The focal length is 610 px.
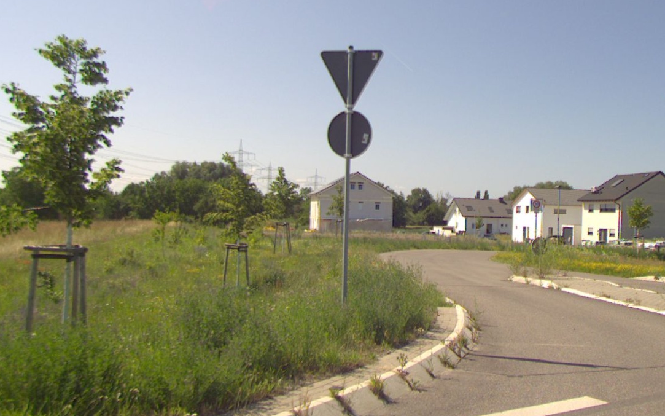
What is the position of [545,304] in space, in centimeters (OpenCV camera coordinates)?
(424, 185, 1175)

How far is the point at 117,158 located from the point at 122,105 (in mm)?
1275

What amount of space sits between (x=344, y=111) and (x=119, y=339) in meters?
4.50

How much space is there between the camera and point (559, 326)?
9.13 metres

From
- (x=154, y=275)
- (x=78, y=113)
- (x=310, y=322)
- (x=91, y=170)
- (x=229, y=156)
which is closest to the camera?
(x=310, y=322)

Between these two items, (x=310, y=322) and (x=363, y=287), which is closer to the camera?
(x=310, y=322)

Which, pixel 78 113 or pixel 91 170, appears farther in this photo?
pixel 91 170

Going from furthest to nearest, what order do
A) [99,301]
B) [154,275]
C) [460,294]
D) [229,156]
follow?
[154,275] → [229,156] → [99,301] → [460,294]

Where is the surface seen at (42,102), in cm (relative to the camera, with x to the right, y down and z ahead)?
(-369, -129, 822)

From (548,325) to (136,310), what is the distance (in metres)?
10.5

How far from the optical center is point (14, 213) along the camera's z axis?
822 cm

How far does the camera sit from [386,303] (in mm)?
7245

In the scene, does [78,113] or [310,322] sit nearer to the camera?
[310,322]

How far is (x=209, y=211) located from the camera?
19170 millimetres

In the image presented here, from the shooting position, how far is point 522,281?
17.7 meters

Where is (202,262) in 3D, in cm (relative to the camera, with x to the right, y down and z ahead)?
(-582, 239, 2810)

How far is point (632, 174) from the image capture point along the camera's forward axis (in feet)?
237

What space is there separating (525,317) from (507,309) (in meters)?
1.01

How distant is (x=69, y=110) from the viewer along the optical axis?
767 cm

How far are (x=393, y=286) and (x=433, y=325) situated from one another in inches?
30.8

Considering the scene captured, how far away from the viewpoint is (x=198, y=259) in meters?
29.2

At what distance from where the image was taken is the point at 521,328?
874 cm

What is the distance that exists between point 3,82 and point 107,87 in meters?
1.19
